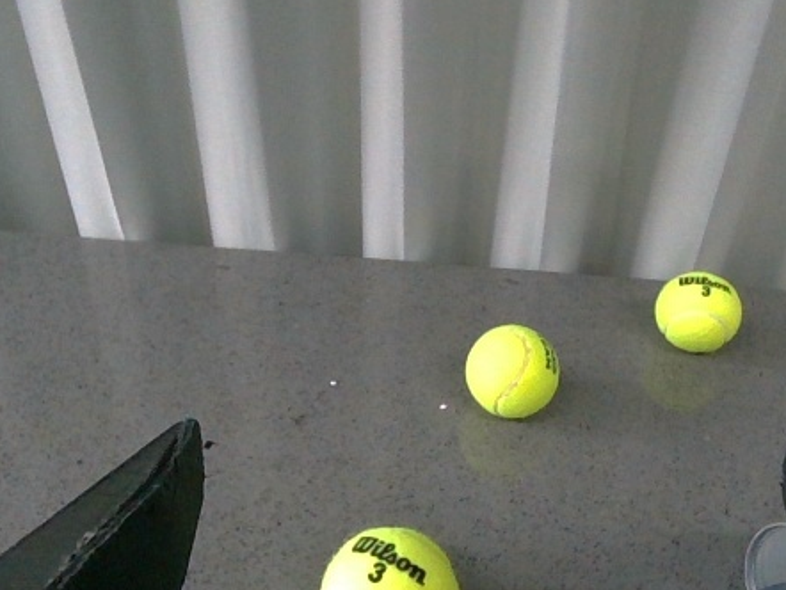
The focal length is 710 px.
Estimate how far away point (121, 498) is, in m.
0.080
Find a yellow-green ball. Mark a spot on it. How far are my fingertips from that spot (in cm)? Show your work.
Where the fingertips would meet: at (484, 451), depth: about 10.2 cm
Yellow-green ball: at (697, 304), depth: about 58.2 cm
Forward = object depth - fingertip depth = 58.2 - 10.2 = 48.0 cm
Right of the fingertips: about 21.7 cm
Down from the fingertips: about -1.9 cm
Total distance = sqrt(forward^2 + right^2 + down^2) = sqrt(48.0^2 + 21.7^2 + (-1.9)^2) = 52.7 cm
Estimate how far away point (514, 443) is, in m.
0.500
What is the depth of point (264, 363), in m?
0.565
